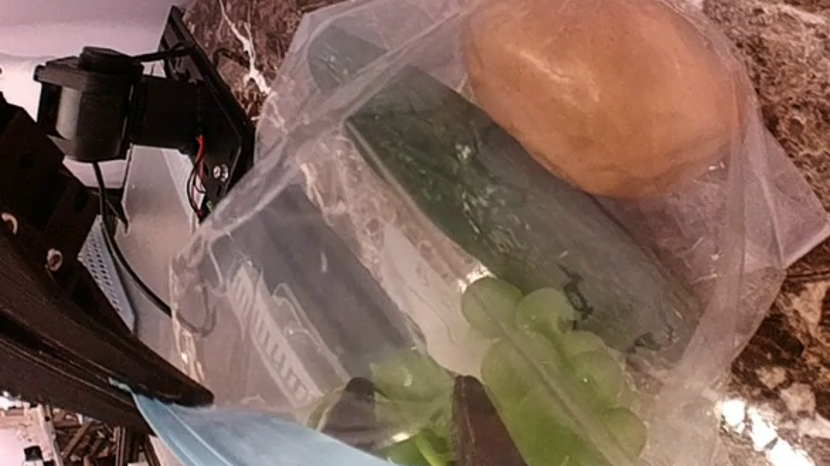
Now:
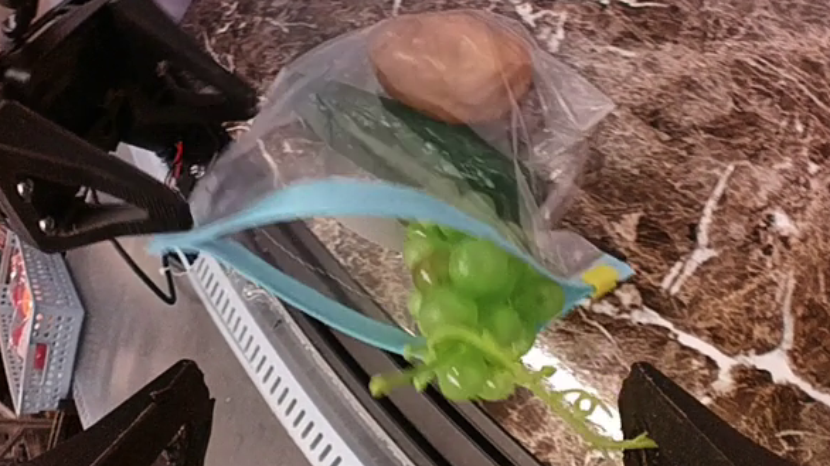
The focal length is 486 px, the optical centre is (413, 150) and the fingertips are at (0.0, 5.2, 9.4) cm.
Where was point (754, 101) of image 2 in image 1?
out of view
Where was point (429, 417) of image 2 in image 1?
out of view
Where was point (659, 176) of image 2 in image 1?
out of view
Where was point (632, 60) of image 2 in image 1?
[820, 29]
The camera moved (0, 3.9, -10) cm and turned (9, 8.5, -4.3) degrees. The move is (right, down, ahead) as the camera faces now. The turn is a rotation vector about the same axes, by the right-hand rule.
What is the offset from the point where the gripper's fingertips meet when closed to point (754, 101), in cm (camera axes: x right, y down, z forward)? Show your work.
In image 1: out of view, so can't triangulate
Estimated depth ≈ 20.1 cm
Right of the camera ≈ 17.1 cm
Down from the camera ≈ -2.5 cm
Offset = (right, down, depth) - fingertips = (17.1, -2.5, 20.1) - (0.0, 5.2, 9.4) = (17.1, -7.7, 10.7) cm
Between the fingers? no
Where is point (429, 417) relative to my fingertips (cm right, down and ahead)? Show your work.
In image 1: out of view, so can't triangulate
Estimated depth ≈ 25.2 cm
Right of the camera ≈ 1.0 cm
Down from the camera ≈ 15.4 cm
Offset = (right, down, depth) - fingertips = (1.0, 15.4, 25.2) - (0.0, 5.2, 9.4) = (1.0, 10.2, 15.8) cm
Between the fingers? no
